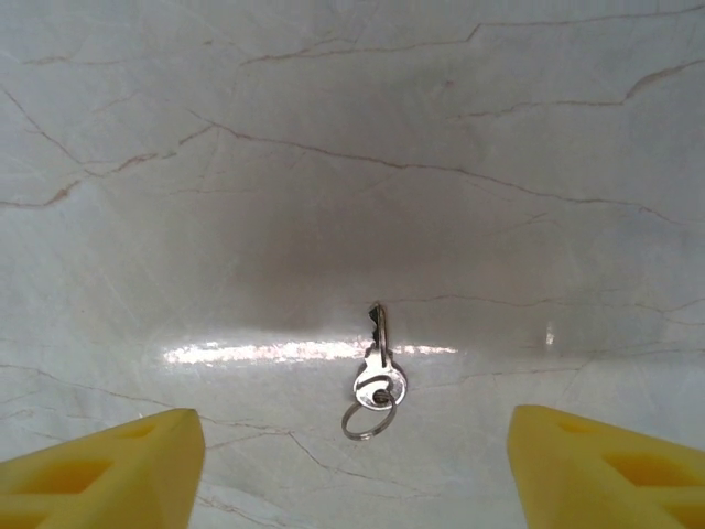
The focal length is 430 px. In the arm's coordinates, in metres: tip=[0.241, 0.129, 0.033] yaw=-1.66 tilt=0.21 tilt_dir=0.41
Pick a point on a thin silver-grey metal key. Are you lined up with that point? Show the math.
Thin silver-grey metal key: at (380, 357)
Going straight down, the gripper lands at: (362, 371)
Offset right in the image: about 0.005 m
Offset up in the image: about 0.004 m
Image right, in the arm's axes = (cos(yaw), sin(yaw)) = (cos(-1.66), sin(-1.66)) = (-0.089, -0.996)
Image up, in the arm's axes = (-sin(yaw), cos(yaw)) = (0.996, -0.089)
Move = offset right * image right + offset up * image up = 0.005 * (-0.089, -0.996) + 0.004 * (0.996, -0.089) = (0.004, -0.005) m
New position = tip + move = (0.241, 0.129) + (0.004, -0.005) = (0.245, 0.124) m
Length of the move = sqrt(0.004^2 + (-0.005)^2) = 0.006 m
Lined up (within 0.02 m)? 0.006 < 0.02, so yes
